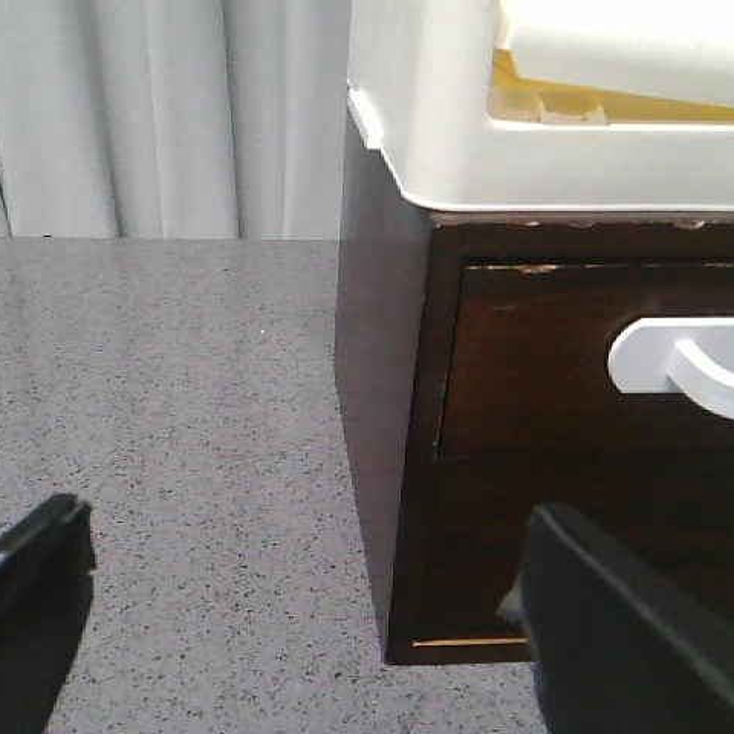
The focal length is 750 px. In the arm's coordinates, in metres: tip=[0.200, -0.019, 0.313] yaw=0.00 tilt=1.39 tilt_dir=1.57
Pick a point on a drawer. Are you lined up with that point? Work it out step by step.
Drawer: pixel (529, 389)
Spot straight below the gripper: below the image
Offset right in the image ≈ 0.081 m
Offset up in the image ≈ 0.140 m
Image right, in the arm's axes = (cos(yaw), sin(yaw)) = (cos(0.00), sin(0.00)) = (1.000, 0.000)
Image up, in the arm's axes = (-sin(yaw), cos(yaw)) = (0.000, 1.000)
Move = offset right * image right + offset up * image up = 0.081 * (1.000, 0.000) + 0.140 * (0.000, 1.000) = (0.081, 0.140) m
Goal = tip + move = (0.200, -0.019) + (0.081, 0.140) = (0.281, 0.121) m
Length of the move = sqrt(0.081^2 + 0.140^2) = 0.162 m
Lined up (within 0.02 m)? 0.162 >= 0.02, so no
